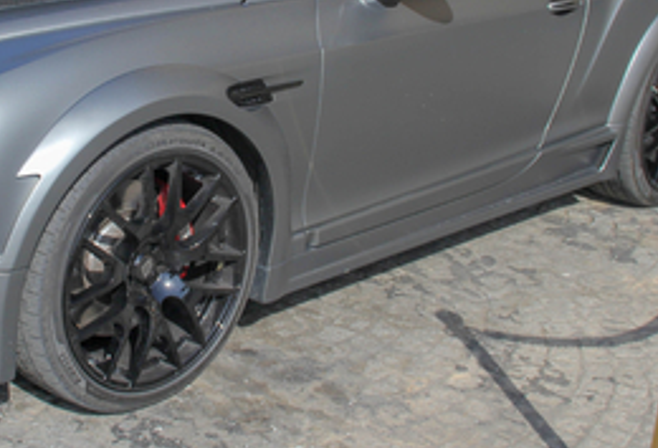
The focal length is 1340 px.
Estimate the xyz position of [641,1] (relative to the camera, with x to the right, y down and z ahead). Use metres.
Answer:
(1.18, -0.85, 5.21)

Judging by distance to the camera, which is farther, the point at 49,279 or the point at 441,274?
the point at 441,274

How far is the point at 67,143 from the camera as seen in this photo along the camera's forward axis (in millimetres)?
3212

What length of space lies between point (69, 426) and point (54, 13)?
1102 mm

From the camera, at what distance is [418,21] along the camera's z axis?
4202 millimetres

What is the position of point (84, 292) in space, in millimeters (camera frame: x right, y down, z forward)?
(-622, 176, 3403)

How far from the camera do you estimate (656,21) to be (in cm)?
529

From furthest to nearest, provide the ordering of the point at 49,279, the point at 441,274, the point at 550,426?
the point at 441,274, the point at 550,426, the point at 49,279

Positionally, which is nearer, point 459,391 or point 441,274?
point 459,391

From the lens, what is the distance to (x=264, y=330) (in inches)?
168

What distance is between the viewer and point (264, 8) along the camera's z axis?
3808 millimetres

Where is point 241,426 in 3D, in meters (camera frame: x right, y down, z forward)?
(-0.24, 0.54, 3.67)

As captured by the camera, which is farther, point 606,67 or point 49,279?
point 606,67

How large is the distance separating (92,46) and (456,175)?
5.09 feet

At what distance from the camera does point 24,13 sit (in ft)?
11.5

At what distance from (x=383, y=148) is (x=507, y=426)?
909mm

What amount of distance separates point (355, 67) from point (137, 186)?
866mm

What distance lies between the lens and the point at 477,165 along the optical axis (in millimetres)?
4586

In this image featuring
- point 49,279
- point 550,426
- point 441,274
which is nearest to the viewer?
point 49,279

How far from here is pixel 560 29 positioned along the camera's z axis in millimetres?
4800

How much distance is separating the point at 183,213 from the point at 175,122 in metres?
0.25

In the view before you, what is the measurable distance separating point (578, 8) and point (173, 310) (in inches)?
81.6

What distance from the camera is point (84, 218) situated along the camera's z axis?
330 cm
